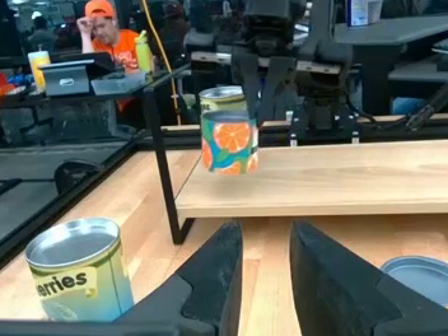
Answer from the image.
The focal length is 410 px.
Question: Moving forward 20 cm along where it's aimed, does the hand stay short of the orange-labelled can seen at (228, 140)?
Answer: yes

